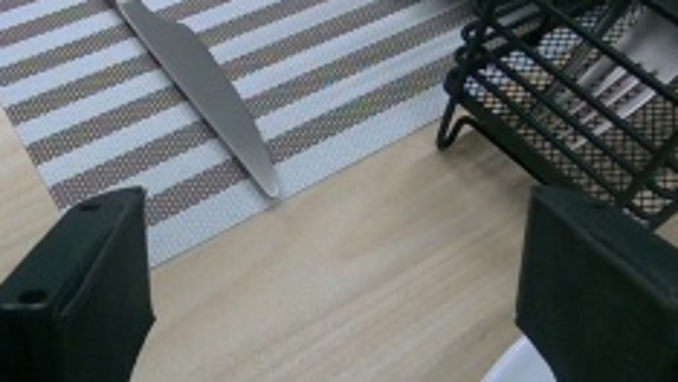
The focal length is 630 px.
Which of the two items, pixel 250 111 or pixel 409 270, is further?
pixel 250 111

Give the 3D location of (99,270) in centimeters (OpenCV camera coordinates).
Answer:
(-3.0, 1.0, 7.7)

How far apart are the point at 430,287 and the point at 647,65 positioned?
0.329 feet

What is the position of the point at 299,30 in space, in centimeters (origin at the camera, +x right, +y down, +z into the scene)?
(-1.8, -7.0, 27.4)

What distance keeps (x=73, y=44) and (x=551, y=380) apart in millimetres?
218

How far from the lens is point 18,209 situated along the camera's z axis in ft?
0.673

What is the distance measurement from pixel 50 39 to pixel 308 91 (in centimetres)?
11.2

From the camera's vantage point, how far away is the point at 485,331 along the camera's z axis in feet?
0.651

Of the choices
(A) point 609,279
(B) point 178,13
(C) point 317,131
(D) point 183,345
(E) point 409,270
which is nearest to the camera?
(A) point 609,279

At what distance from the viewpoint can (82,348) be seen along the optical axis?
2.82 inches

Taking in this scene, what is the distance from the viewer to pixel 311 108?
0.246 metres

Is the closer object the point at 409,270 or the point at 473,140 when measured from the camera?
the point at 409,270

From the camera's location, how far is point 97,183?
0.705 feet

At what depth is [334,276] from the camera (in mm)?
204

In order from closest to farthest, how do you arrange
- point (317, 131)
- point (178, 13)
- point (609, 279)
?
point (609, 279) < point (317, 131) < point (178, 13)

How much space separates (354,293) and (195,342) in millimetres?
52

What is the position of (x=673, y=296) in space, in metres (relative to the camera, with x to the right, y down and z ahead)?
(0.036, 0.011, 0.071)

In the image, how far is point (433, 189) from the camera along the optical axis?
0.229 meters

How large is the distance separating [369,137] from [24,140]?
0.128 m

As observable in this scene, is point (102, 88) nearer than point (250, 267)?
No

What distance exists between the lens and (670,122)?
23.4 centimetres

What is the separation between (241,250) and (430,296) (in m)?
0.063

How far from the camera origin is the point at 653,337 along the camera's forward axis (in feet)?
0.240
